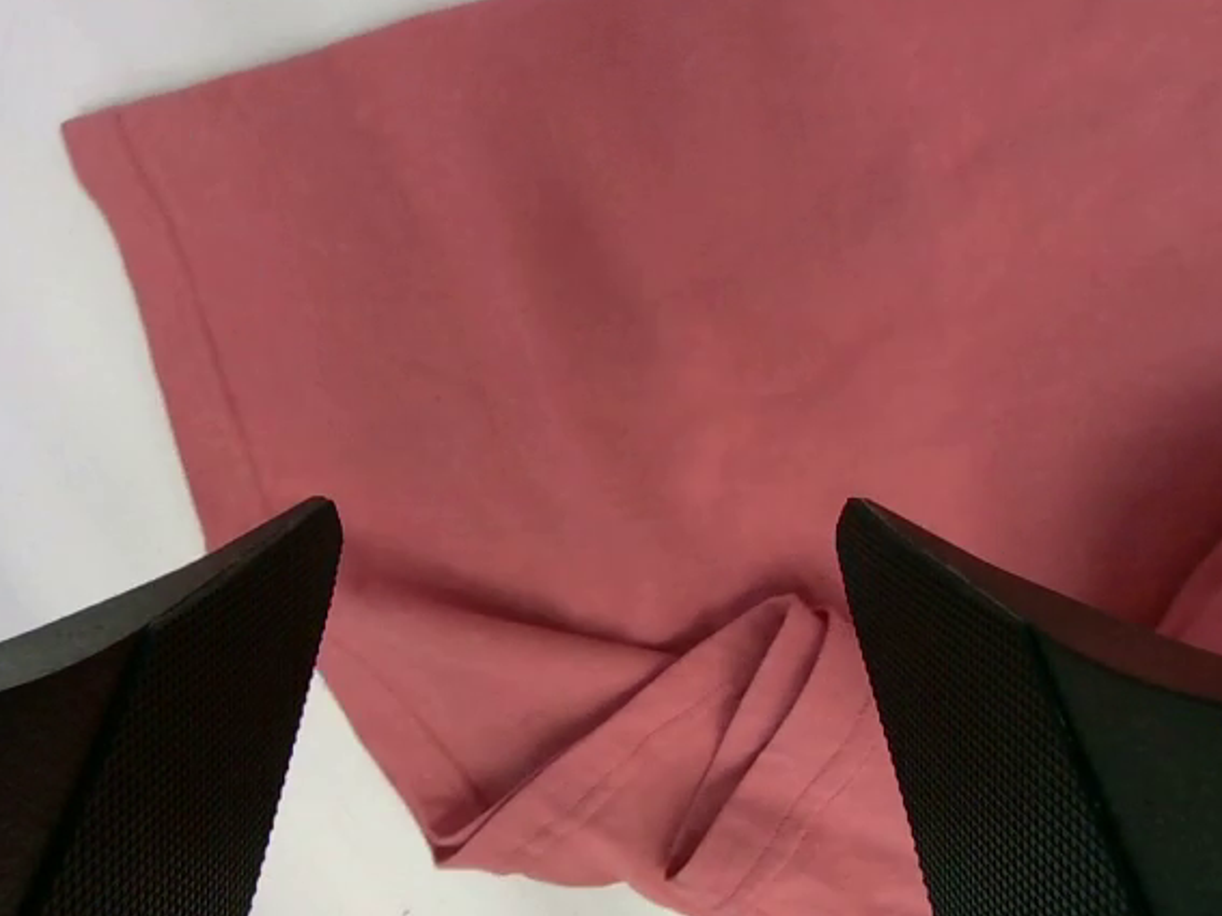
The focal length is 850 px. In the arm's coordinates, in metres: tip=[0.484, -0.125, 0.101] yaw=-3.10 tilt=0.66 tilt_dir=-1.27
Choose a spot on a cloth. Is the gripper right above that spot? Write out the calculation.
Cloth: at (783, 212)
Spot straight below the gripper: (648, 417)
Offset right in the picture ~ 0.032 m
Offset up in the picture ~ 0.054 m
Picture right, in the arm's axes = (cos(yaw), sin(yaw)) = (cos(-3.10), sin(-3.10)) = (-0.999, -0.042)
Picture up, in the arm's axes = (-sin(yaw), cos(yaw)) = (0.042, -0.999)
Move = offset right * picture right + offset up * picture up = 0.032 * (-0.999, -0.042) + 0.054 * (0.042, -0.999) = (-0.030, -0.055) m
Goal = tip + move = (0.484, -0.125) + (-0.030, -0.055) = (0.454, -0.180) m
Distance to move = sqrt((-0.030)**2 + (-0.055)**2) = 0.063 m
Lined up (within 0.02 m)? 0.063 >= 0.02, so no
